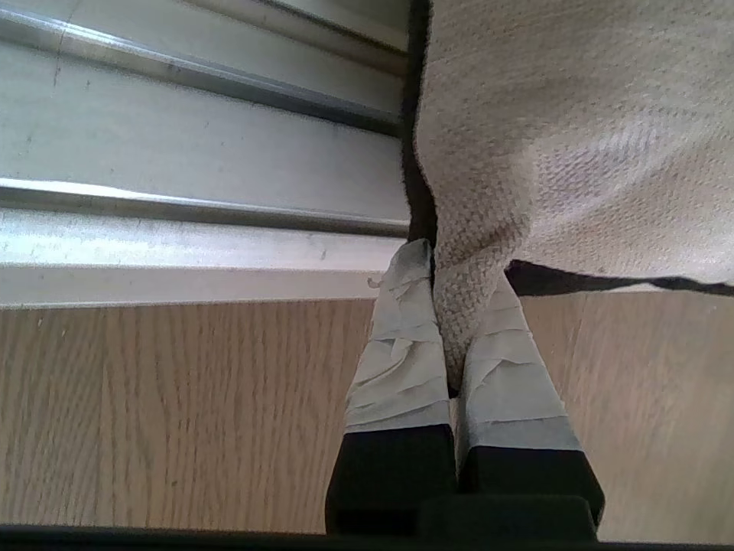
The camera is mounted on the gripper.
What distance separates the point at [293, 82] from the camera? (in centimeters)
19.3cm
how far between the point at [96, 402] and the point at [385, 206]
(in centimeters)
16.9cm
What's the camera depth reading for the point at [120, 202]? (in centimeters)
16.7cm
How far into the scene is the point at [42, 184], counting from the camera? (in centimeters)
15.4cm
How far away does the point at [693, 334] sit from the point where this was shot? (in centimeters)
73.9cm
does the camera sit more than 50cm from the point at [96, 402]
no
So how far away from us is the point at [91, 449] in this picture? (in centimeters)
25.0cm
